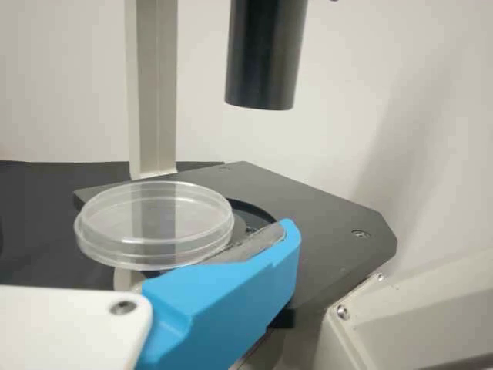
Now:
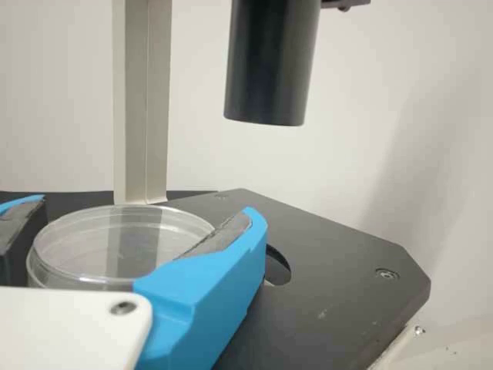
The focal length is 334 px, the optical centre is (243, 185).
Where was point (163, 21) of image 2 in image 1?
[170, 18]
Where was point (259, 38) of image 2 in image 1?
[254, 38]
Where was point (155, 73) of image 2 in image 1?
[165, 64]
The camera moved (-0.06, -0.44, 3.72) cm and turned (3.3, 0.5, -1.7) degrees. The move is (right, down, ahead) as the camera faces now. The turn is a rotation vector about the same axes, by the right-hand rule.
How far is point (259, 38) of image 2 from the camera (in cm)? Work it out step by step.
Match in image 1: (254, 38)
Lens distortion: small
With the camera's turn undone = (254, 38) rotated by (-3.3, -0.5, 1.7) degrees = (255, 61)
Shift in y = 61 - 38 = 23 px
Pixels from centre = 61 - 185 = -124 px
Depth = (focal length * move down - pixels from centre * move ahead) / shift = (334 * (-0.44) - (-124) * 3.72) / 23 = (-146.96 - (-461.28)) / 23 = 314.32 / 23 = 13.7 cm
